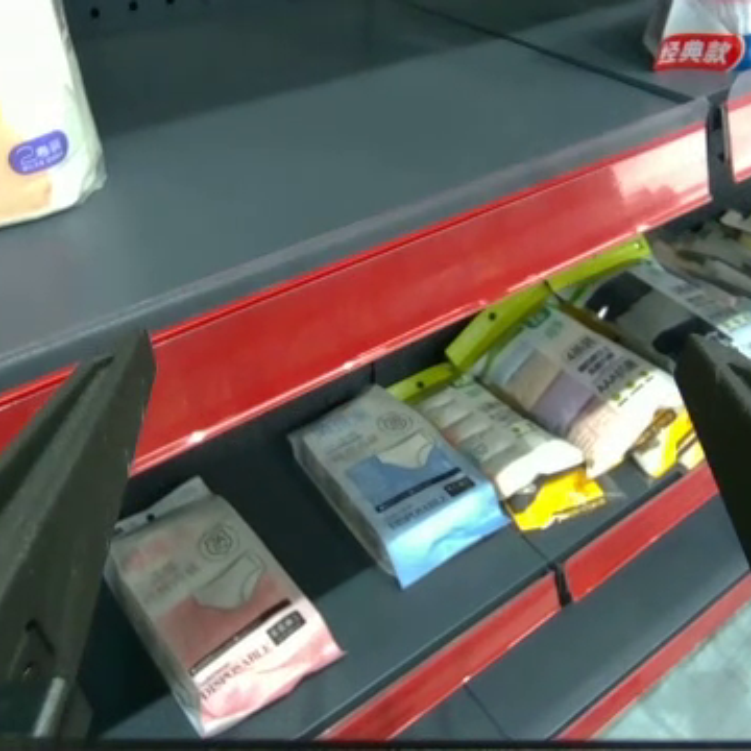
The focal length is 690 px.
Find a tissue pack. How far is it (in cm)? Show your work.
Location: (407, 491)
Edges: (346, 520), (446, 442)
Size in the image = sqrt((446 - 346)^2 + (520 - 442)^2) = 127 px
Real size ≈ 12.5 cm
Distance = focal length * real size / size in the image = 690 * 12.5 / 127 = 67.9 cm
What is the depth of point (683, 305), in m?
0.723
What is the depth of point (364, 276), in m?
0.260
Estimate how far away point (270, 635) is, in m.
0.538
